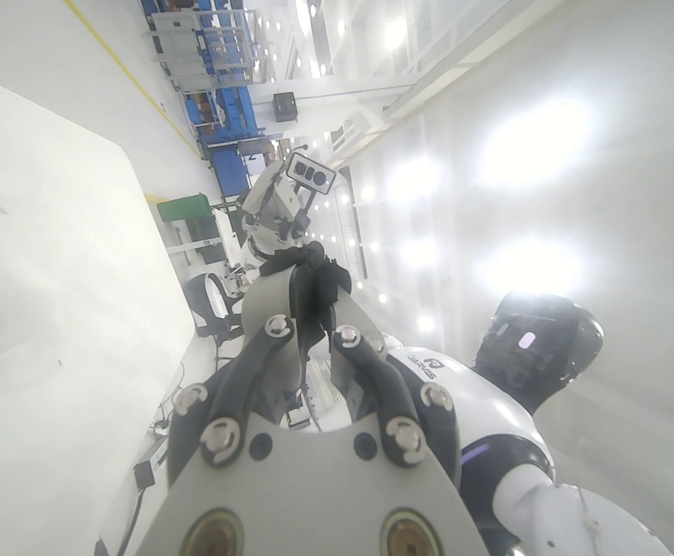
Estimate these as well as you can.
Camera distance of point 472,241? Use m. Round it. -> 3.2 metres
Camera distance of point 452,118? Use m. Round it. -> 3.1 metres
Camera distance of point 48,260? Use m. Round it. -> 0.3 metres
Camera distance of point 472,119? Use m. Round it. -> 2.8 metres
